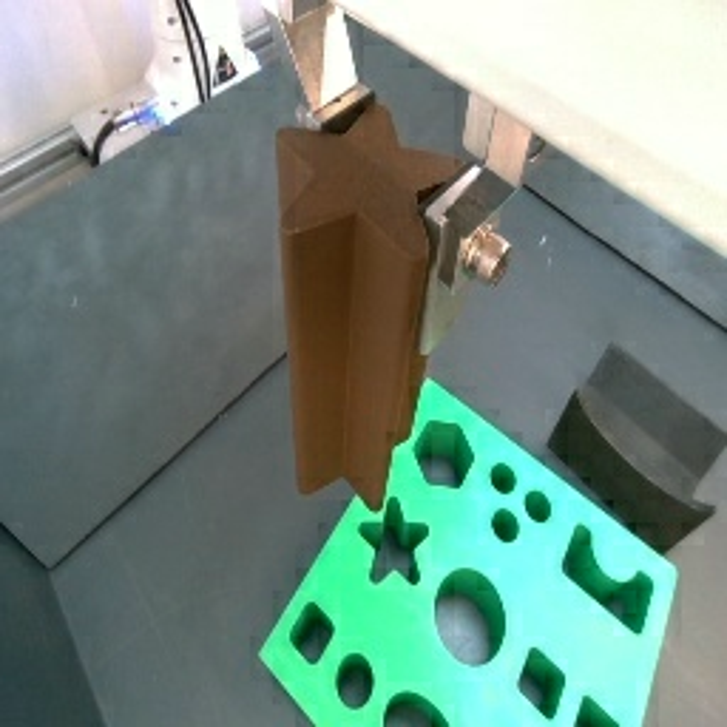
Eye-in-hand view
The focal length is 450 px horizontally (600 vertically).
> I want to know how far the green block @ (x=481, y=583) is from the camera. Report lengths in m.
0.352 metres.
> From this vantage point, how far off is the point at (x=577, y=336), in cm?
50.5 centimetres.
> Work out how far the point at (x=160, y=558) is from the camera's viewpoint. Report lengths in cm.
39.8 centimetres.
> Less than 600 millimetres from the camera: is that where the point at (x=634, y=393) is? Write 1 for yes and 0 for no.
1
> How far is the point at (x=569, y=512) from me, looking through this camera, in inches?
14.3 inches.
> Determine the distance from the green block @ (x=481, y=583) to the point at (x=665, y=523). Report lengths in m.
0.168 metres.
